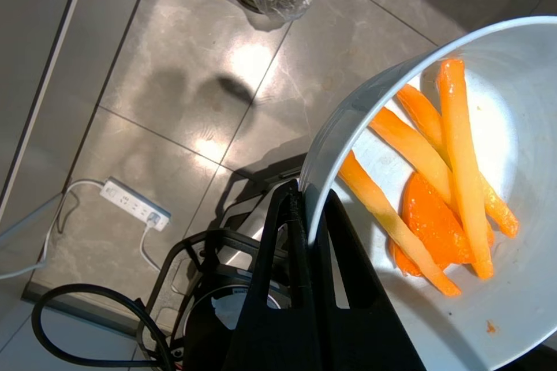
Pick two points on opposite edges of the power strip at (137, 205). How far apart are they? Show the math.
True size: about 21.3 cm
Edges: (104, 184), (167, 224)
Apparent size = sqrt((167 - 104)^2 + (224 - 184)^2) = 75 px
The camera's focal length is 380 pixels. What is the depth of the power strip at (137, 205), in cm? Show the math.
Depth = focal length * true size / apparent size = 380 * 21.3 / 75 = 107.9 cm
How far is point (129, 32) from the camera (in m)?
0.982
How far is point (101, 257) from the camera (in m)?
1.201
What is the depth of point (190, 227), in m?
1.190
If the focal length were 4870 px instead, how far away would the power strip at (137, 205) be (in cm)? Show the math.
Depth = focal length * true size / apparent size = 4870 * 21.3 / 75 = 1383.1 cm
